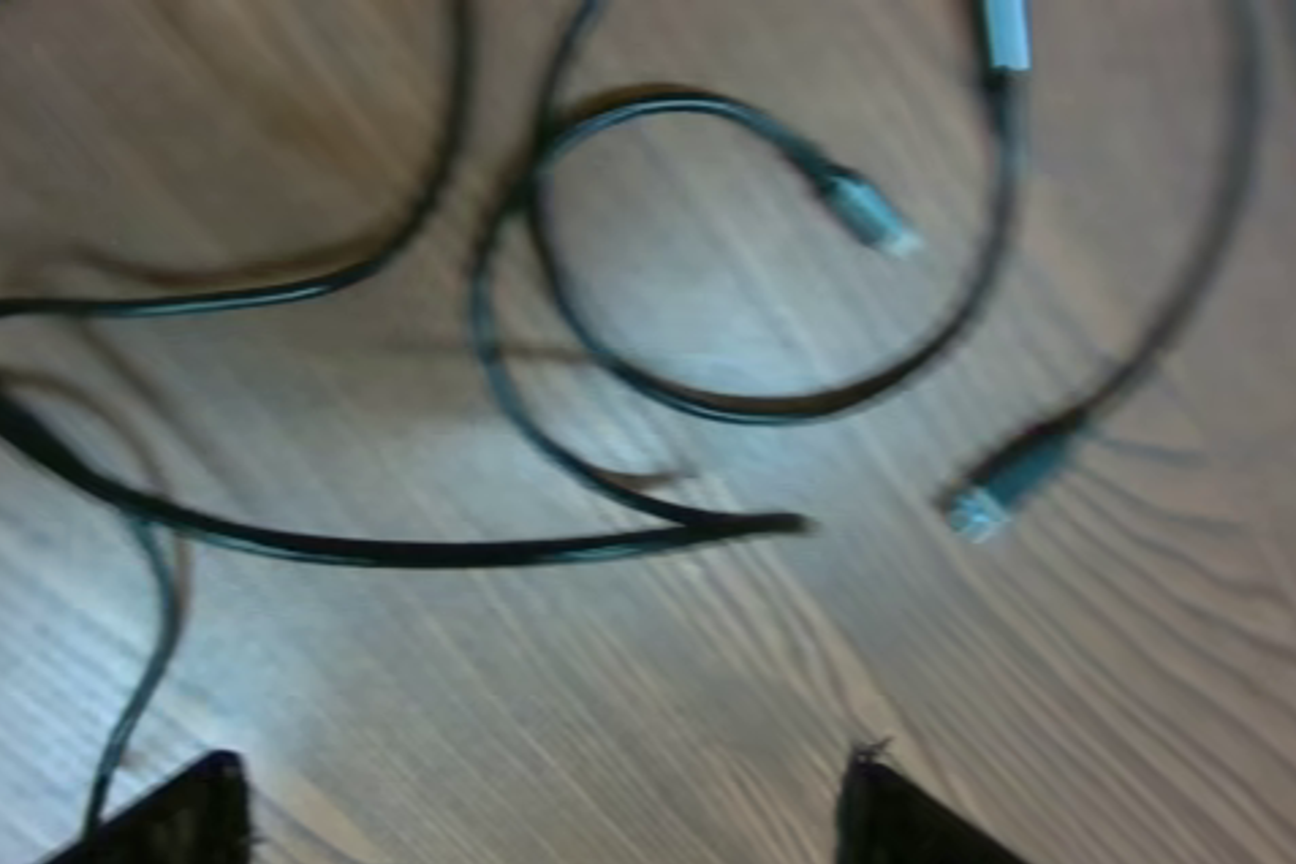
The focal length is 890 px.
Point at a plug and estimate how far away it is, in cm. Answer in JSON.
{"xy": [1009, 476], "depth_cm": 26.1}
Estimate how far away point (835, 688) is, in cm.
28.6
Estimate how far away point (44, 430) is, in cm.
24.1
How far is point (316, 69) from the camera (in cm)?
22.0
